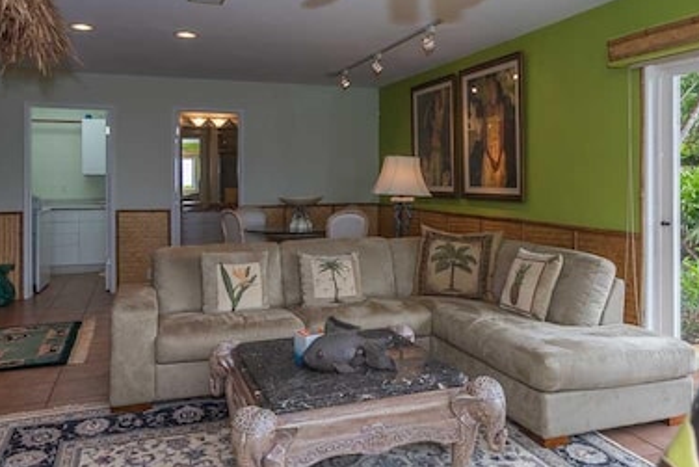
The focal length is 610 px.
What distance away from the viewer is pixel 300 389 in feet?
7.99

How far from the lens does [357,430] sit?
8.02ft

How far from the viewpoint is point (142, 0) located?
150 inches

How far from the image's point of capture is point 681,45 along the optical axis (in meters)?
3.15

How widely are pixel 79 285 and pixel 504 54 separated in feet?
17.8

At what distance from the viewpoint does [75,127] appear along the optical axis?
834 centimetres

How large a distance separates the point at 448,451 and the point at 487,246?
1.64 m

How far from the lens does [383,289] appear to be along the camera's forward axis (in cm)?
440

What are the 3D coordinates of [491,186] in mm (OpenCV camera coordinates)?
(1229, -408, 5167)

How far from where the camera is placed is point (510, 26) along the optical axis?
440 centimetres

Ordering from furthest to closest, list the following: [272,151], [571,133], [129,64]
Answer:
[272,151]
[129,64]
[571,133]

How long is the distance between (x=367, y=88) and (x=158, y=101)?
8.06ft

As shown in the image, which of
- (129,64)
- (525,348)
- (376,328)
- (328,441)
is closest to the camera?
(328,441)

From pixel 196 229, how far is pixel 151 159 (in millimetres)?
1063

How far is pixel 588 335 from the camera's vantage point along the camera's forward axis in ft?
10.3

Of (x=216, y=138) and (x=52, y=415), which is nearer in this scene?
(x=52, y=415)

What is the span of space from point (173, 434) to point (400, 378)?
4.20 feet

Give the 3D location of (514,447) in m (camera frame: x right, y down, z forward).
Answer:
(0.77, 0.98, 2.90)

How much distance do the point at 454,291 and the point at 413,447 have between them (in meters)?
1.42

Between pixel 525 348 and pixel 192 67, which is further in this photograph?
pixel 192 67

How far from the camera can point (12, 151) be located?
645cm

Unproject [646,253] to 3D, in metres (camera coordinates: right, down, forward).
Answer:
(1.82, 0.12, 3.67)

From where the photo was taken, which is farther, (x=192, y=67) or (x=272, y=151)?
(x=272, y=151)
